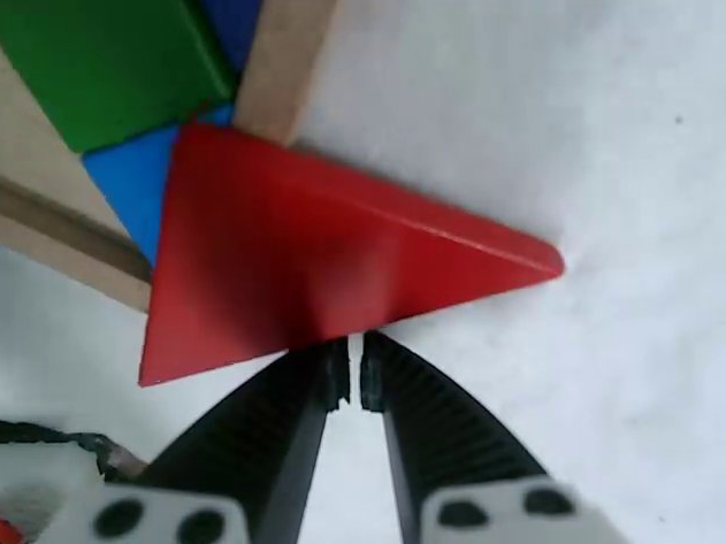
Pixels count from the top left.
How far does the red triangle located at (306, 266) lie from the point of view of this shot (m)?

Roughly 0.100m

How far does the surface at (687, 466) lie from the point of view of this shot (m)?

Roughly 0.127m

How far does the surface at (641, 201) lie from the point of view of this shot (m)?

Roughly 0.089m

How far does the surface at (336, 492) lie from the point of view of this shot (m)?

Roughly 0.166m

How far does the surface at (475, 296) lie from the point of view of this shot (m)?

Roughly 0.102m

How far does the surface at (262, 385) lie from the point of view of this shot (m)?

Roughly 0.107m

